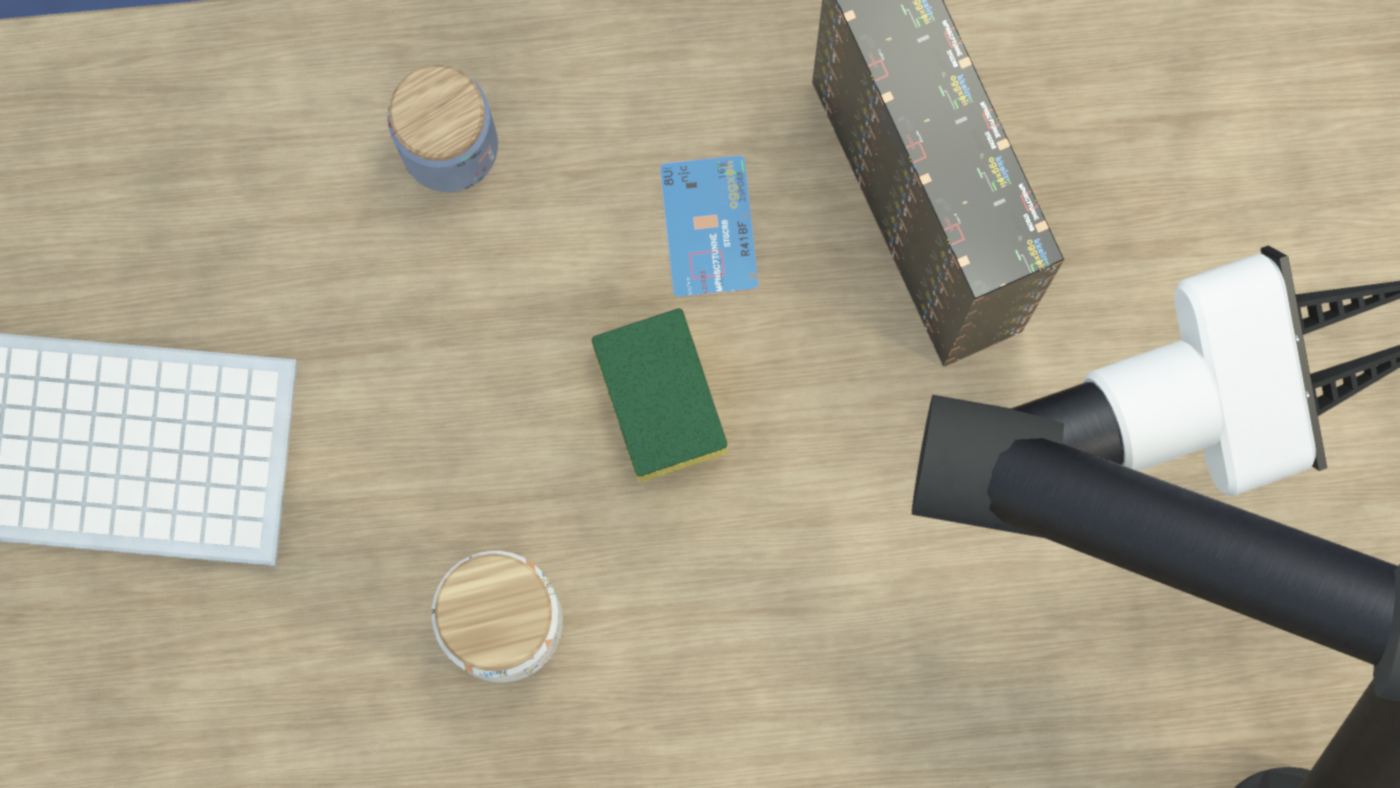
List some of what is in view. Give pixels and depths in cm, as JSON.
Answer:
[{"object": "sponge", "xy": [660, 394], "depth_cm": 228.6}, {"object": "jar", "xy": [443, 128], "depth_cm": 223.3}]

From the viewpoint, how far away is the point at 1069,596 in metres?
2.31

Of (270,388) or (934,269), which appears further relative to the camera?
(270,388)

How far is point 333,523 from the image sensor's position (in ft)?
7.60

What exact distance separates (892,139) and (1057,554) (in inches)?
13.86

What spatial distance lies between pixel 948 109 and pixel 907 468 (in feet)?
1.10

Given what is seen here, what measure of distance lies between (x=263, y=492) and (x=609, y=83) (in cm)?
34.0

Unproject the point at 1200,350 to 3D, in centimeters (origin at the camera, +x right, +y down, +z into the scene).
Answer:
(27.4, -2.4, 201.8)

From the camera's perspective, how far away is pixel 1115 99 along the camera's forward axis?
7.702 feet

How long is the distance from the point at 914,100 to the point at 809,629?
40.3 cm

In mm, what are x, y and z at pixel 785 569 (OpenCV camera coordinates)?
(54, 110, 2312)

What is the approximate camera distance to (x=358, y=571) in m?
2.31

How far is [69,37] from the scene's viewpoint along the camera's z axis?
235.6 centimetres

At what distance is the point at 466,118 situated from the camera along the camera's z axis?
2.23 meters

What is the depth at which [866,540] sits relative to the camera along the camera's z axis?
7.590 feet

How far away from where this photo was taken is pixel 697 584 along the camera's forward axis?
2.31 m

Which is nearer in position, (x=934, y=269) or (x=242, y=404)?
(x=934, y=269)

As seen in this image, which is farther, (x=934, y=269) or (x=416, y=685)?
(x=416, y=685)
